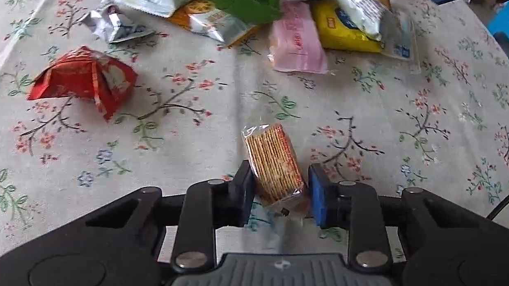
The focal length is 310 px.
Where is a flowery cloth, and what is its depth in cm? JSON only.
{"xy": [460, 130], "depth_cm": 24.2}
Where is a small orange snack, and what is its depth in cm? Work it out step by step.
Pixel: (273, 161)
Edge pixels: (261, 128), (284, 199)
Size in the image = sqrt((284 - 261)^2 + (199 - 128)^2) = 75 px
Physical size: about 3.5 cm
Distance = focal length * physical size / size in the image = 310 * 3.5 / 75 = 14.5 cm
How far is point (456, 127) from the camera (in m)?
0.24
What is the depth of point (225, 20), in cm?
23.1
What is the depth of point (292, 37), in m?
0.22
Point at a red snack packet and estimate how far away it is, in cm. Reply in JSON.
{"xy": [88, 74], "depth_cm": 15.3}
